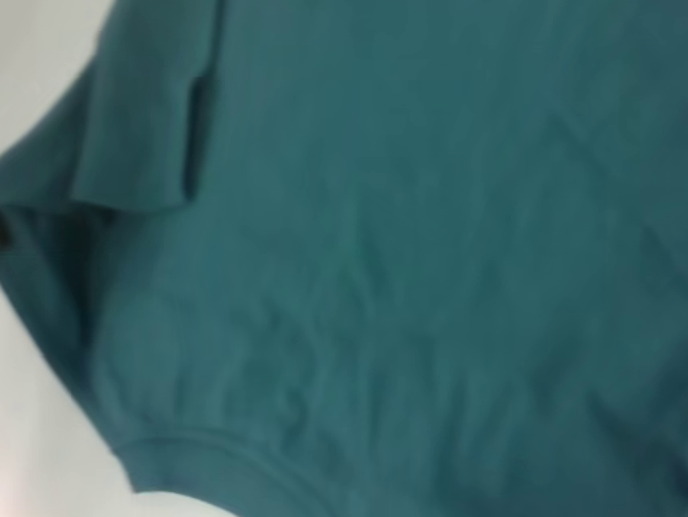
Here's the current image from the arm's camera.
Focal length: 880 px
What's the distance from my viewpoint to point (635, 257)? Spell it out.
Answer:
Twenty-five centimetres.
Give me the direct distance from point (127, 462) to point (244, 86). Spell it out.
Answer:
Nineteen centimetres.
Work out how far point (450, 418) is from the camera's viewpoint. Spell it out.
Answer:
Twenty-eight centimetres.
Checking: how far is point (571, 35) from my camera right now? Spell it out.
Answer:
Twenty-nine centimetres.
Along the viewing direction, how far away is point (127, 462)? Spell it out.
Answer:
Forty-one centimetres.
